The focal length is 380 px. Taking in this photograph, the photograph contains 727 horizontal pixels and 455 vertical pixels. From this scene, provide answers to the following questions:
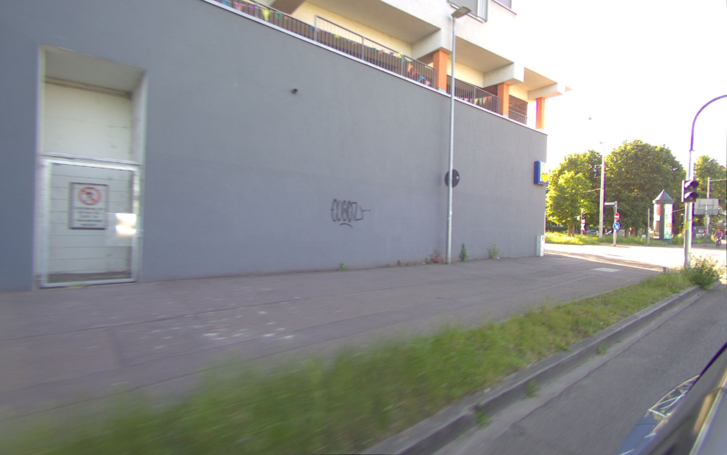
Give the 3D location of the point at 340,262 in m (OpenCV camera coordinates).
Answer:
(-0.47, 1.00, 10.03)

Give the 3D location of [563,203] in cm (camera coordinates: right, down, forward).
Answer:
(2553, -243, 4693)

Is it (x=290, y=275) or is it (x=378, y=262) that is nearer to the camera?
(x=290, y=275)

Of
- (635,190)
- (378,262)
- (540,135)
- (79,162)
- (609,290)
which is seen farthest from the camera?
(635,190)

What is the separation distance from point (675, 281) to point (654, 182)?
154 ft

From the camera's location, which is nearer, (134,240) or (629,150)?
(134,240)

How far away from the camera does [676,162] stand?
5011cm

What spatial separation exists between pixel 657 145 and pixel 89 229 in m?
65.2

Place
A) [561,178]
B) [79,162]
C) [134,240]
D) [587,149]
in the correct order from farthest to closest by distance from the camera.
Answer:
[587,149]
[561,178]
[134,240]
[79,162]

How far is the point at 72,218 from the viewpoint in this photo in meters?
7.91

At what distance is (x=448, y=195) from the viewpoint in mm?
12753

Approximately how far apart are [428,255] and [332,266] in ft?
12.7

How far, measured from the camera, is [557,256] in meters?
16.7

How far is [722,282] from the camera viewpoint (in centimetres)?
1065

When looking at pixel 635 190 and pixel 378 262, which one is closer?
pixel 378 262

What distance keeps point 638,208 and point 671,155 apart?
9211 mm

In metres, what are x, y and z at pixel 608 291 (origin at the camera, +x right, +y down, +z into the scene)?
(5.22, 1.37, 7.84)

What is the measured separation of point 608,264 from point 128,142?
15.4 m

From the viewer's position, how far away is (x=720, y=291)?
896 cm

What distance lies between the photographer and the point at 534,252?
17.2m

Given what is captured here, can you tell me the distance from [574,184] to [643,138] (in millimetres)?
10940

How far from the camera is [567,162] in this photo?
54.8 m

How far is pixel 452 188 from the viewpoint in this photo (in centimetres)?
1308
